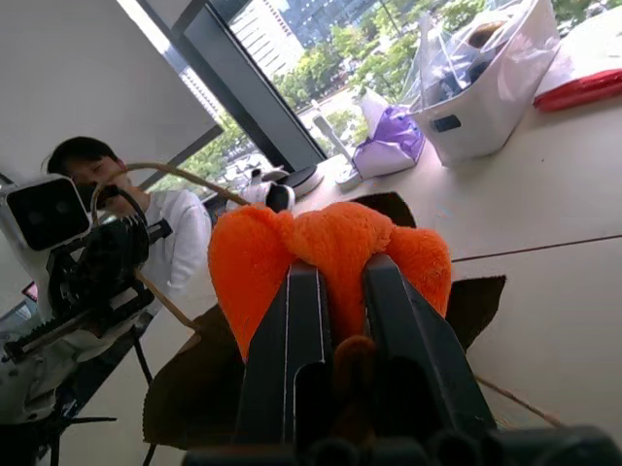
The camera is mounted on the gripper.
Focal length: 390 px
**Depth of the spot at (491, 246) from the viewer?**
I'd estimate 35.4 cm.

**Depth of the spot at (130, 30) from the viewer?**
I'd estimate 102.7 cm.

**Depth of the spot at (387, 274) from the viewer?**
I'd estimate 7.8 cm.

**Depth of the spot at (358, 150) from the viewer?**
I'd estimate 62.3 cm.

